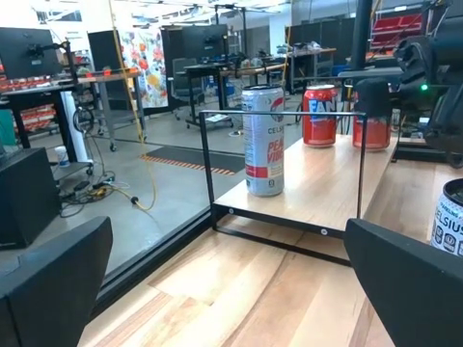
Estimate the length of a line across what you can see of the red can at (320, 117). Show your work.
Real span ≈ 12.0 cm
Endpoints: (320, 86), (320, 146)
Span in pixels = 146 − 86 = 60 px
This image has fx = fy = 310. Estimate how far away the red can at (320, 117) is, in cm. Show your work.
Distance = focal length × real span ÷ span in pixels = 310 × 12.0 ÷ 60 = 62.0 cm
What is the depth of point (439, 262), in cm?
7.3
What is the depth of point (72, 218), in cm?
241.5
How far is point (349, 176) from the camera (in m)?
0.491
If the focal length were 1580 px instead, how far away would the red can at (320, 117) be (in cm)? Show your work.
Distance = focal length × real span ÷ span in pixels = 1580 × 12.0 ÷ 60 = 316.0 cm
